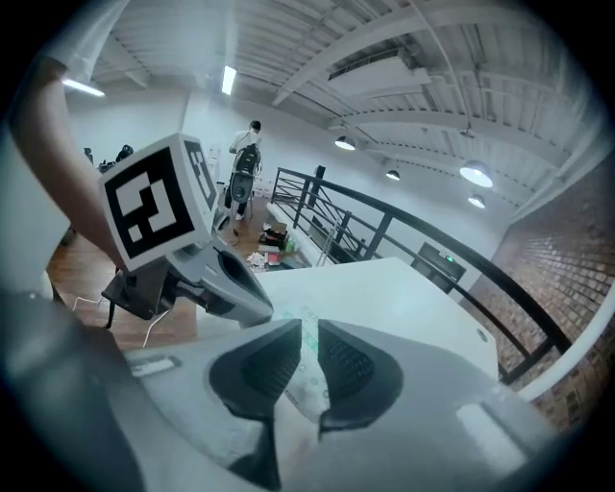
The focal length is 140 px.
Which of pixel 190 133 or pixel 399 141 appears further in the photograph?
pixel 399 141

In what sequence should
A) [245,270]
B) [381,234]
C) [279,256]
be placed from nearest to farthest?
[245,270]
[381,234]
[279,256]

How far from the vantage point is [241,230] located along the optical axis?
2120 millimetres

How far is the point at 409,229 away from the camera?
499.7 centimetres

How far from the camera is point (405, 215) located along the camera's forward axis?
914mm

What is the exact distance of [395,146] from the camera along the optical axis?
151.47 inches

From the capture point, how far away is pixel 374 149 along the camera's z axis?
14.719ft

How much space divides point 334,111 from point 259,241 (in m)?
4.11

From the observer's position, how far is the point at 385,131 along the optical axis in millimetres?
3241

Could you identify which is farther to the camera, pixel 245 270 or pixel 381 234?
pixel 381 234

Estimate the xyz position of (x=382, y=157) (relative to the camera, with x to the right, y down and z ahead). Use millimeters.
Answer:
(3275, -3944, 5419)

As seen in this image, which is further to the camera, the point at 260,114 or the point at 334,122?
the point at 334,122

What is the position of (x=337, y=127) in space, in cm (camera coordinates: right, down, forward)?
(83.1, -339.8, 342.5)

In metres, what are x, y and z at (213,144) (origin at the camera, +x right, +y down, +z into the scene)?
(-2.400, -2.587, 2.859)

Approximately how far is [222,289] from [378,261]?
0.56 meters

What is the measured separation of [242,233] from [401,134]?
15.278ft

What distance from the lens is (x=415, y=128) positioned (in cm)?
239.0

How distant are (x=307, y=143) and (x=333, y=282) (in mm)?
4830

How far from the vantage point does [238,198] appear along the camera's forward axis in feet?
6.67

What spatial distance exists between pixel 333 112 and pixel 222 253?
491.9 cm

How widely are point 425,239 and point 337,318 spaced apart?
612.2cm

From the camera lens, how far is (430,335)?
26.9cm

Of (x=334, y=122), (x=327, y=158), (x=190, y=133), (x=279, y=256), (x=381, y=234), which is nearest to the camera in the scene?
(x=381, y=234)
